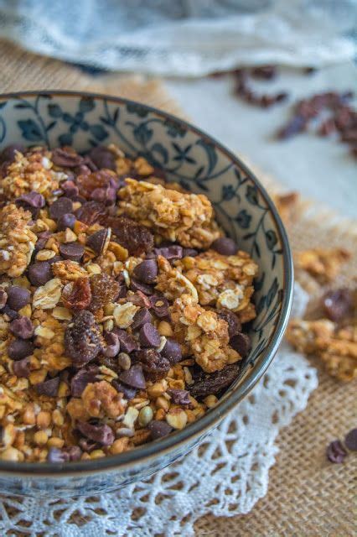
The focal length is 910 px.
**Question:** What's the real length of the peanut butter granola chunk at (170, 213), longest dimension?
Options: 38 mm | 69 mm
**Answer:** 38 mm

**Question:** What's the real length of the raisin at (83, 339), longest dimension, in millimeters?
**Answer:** 18 mm

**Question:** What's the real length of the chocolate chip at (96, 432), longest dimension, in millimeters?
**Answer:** 12 mm

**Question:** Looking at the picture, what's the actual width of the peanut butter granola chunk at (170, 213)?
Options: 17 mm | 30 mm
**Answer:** 17 mm

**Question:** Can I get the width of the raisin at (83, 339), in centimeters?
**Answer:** 1.1 cm

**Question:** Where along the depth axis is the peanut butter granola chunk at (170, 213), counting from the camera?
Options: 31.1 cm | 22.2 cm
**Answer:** 31.1 cm

